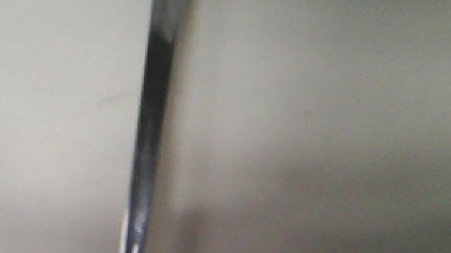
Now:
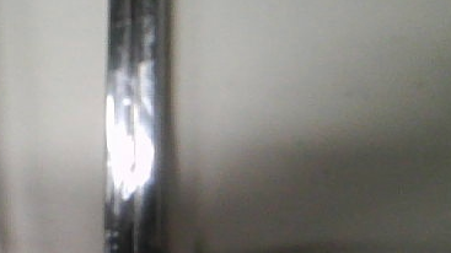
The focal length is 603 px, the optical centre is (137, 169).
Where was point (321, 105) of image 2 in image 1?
[442, 202]
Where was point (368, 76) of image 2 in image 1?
out of view
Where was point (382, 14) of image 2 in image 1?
out of view
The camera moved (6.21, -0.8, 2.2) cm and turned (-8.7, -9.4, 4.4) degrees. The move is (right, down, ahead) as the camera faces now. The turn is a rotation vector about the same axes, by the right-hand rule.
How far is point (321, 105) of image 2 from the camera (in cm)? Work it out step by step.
Match in image 1: (442, 202)
Lens distortion: small
Without the rotation = (442, 202) rotated by (8.7, 9.4, -4.4) degrees = (580, 78)
Shift in x = 580 - 321 = 259 px
Pixels from centre = 580 - 137 = 443 px
Depth = (focal length · move right - pixels from centre · move ahead) / shift = (603 · 6.21 - 443 · 2.2) / 259 = (3744.63 - 974.6) / 259 = 2770.03 / 259 = 10.7 cm
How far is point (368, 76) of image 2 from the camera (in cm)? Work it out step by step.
Match in image 1: out of view, so can't triangulate
Depth ≈ 10.5 cm
